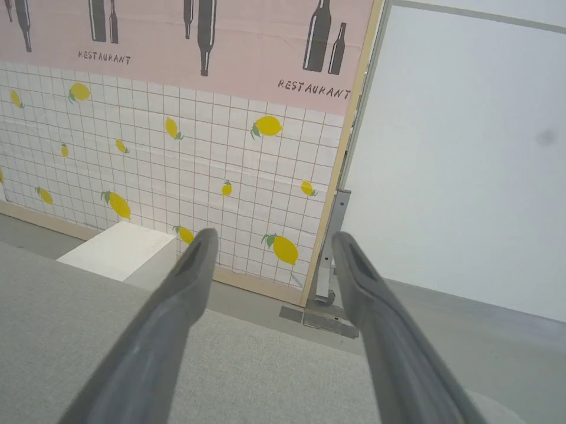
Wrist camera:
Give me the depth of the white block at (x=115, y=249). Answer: Its depth is about 850 mm.
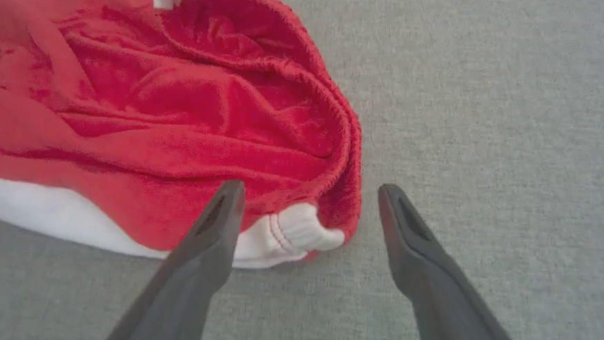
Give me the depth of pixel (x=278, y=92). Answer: Its depth is about 167 mm.
